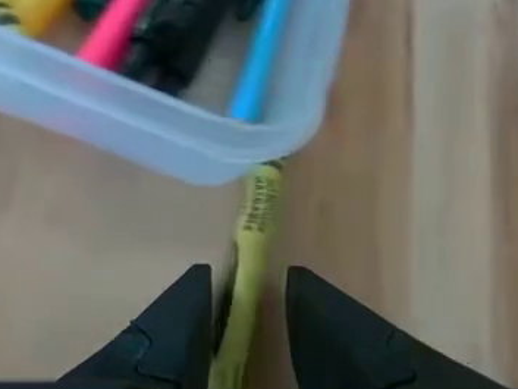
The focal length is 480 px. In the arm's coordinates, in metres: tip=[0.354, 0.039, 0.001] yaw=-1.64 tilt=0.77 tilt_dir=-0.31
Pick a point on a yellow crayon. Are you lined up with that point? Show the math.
Yellow crayon: at (248, 257)
Where the gripper would land, going straight down: (255, 292)
Gap right in the image ~ -0.003 m
Gap up in the image ~ 0.008 m
Image right, in the arm's axes = (cos(yaw), sin(yaw)) = (cos(-1.64), sin(-1.64)) = (-0.069, -0.998)
Image up, in the arm's axes = (-sin(yaw), cos(yaw)) = (0.998, -0.069)
Move = gap right * image right + gap up * image up = -0.003 * (-0.069, -0.998) + 0.008 * (0.998, -0.069) = (0.008, 0.002) m
Target = tip + move = (0.354, 0.039) + (0.008, 0.002) = (0.362, 0.041) m
Distance to move = sqrt(0.008**2 + 0.002**2) = 0.008 m
Lined up (within 0.02 m)? 0.008 < 0.02, so yes
